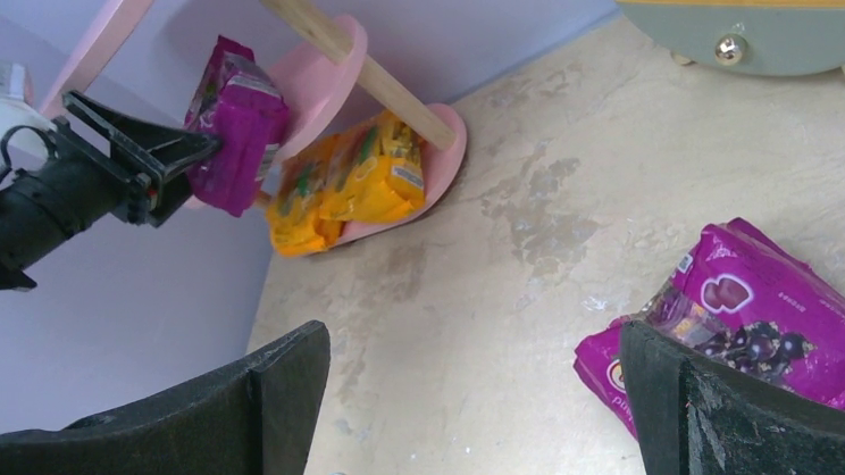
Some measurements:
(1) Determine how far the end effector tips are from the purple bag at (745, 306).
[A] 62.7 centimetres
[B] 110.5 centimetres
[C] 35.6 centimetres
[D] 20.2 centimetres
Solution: D
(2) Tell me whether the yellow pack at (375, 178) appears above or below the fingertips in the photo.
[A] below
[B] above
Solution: B
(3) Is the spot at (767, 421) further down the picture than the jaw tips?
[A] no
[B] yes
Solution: B
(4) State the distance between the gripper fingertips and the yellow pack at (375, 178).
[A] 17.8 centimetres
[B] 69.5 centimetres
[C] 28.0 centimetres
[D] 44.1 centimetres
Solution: D
